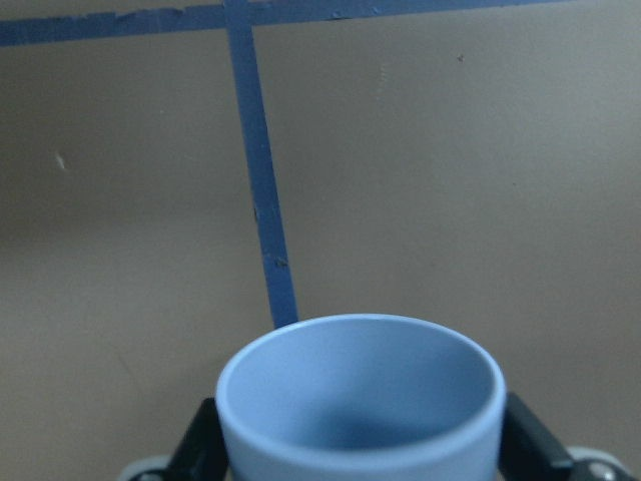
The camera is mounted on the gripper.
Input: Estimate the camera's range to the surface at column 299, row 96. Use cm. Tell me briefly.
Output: 19.1 cm, roughly.
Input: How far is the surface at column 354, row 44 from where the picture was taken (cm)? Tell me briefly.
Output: 19.5 cm or so.
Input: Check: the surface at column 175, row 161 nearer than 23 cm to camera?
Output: Yes.
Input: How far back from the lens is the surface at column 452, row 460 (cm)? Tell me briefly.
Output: That's 13.7 cm.
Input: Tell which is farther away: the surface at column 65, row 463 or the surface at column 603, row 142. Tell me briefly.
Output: I'd go with the surface at column 603, row 142.
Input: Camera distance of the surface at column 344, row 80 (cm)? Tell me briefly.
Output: About 19.4 cm.
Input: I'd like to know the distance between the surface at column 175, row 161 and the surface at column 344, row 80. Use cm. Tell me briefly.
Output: I get 7.6 cm.
